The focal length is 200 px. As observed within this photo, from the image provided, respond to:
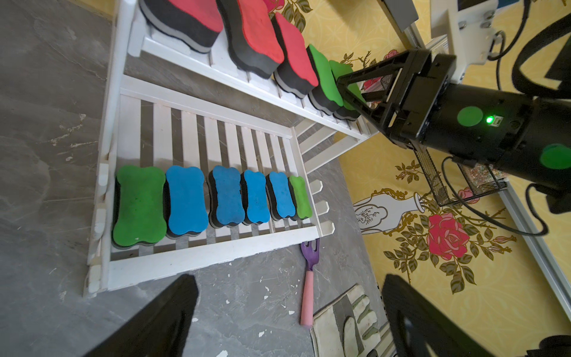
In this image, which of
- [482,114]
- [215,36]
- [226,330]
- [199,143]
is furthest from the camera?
[226,330]

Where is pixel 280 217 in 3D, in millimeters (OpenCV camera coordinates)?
(-8, 60, 294)

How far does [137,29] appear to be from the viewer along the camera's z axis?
103 mm

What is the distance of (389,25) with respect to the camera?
584 millimetres

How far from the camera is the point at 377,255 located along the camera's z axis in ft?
2.47

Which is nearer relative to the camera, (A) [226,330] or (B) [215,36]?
(B) [215,36]

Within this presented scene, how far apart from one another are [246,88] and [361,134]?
18.9cm

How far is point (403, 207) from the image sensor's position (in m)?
0.71

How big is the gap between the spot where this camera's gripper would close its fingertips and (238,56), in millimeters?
138

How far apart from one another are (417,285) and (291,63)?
783mm

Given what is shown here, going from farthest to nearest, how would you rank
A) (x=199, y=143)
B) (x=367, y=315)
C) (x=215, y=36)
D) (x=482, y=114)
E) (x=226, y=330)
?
(x=367, y=315) → (x=226, y=330) → (x=199, y=143) → (x=482, y=114) → (x=215, y=36)

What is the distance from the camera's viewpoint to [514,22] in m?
0.55

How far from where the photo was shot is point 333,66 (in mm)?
242

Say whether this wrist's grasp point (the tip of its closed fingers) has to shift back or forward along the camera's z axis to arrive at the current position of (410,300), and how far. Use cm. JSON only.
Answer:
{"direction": "back", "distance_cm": 2.1}

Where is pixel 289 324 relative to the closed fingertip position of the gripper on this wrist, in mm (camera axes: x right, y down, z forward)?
(5, 235, 306)

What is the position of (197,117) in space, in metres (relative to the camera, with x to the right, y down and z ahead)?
(-0.128, -0.076, 0.288)

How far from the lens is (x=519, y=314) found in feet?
1.63

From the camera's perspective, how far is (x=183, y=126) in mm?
263

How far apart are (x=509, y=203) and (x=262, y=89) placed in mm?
694

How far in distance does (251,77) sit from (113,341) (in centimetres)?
15.1

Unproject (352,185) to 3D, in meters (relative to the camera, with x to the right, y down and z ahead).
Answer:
(0.283, 0.047, 0.854)

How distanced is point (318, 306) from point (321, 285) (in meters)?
0.05

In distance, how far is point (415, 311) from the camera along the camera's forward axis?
0.07 m

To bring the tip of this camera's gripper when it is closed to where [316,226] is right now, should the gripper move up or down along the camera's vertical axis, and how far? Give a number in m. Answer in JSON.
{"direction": "down", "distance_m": 0.036}

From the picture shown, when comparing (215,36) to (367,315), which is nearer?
(215,36)

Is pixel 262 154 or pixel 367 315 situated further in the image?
pixel 367 315

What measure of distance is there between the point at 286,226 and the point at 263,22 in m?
0.25
